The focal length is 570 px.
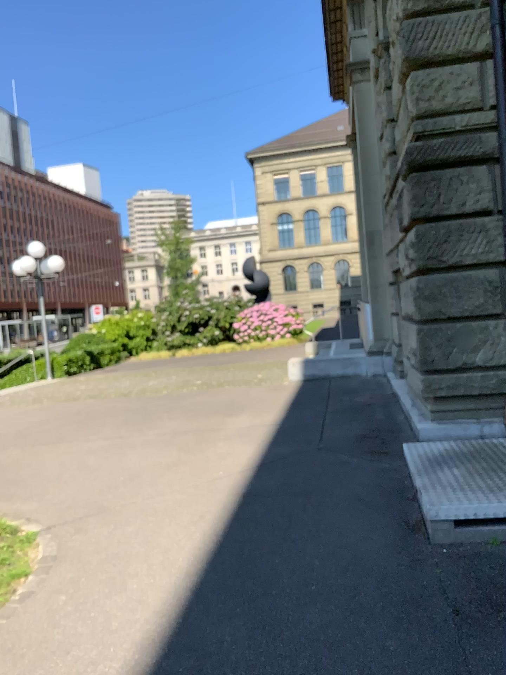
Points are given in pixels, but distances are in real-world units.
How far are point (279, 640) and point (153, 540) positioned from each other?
4.83 feet

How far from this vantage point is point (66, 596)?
3.23 meters

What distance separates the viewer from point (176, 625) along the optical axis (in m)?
2.86

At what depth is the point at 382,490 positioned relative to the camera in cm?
432

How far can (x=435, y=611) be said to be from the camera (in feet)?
8.95

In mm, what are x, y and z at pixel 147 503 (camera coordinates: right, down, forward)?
(-829, 1378, 4516)

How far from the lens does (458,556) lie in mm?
3250

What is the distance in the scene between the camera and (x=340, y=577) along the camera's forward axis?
10.3 ft

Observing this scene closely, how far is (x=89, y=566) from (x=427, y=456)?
2.49m

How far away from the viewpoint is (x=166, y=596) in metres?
3.13

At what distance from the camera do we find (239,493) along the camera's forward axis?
461 cm

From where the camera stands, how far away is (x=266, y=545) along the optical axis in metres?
3.62

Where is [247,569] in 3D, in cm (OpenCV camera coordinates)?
(-2, 141, 334)

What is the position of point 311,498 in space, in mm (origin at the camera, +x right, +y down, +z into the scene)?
(451, 1283, 4336)
